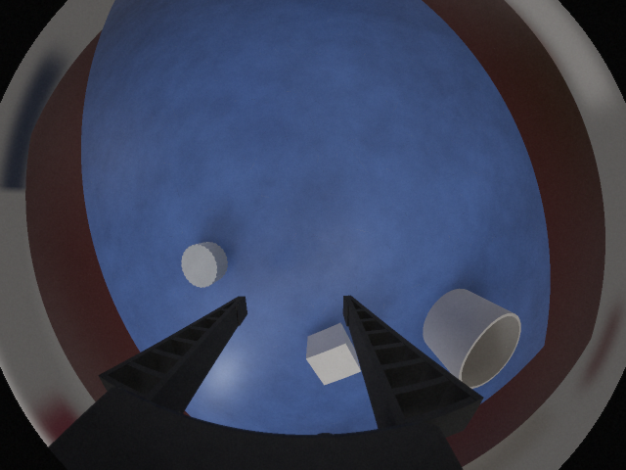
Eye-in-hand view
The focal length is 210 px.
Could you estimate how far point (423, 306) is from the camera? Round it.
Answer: 21 centimeters.
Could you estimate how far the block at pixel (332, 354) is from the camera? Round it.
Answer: 17 centimeters.
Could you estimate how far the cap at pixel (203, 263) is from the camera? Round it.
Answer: 18 centimeters.
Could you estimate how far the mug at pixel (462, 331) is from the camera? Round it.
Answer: 14 centimeters.
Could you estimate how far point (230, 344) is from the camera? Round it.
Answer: 21 centimeters.
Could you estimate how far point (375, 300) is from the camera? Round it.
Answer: 21 centimeters.
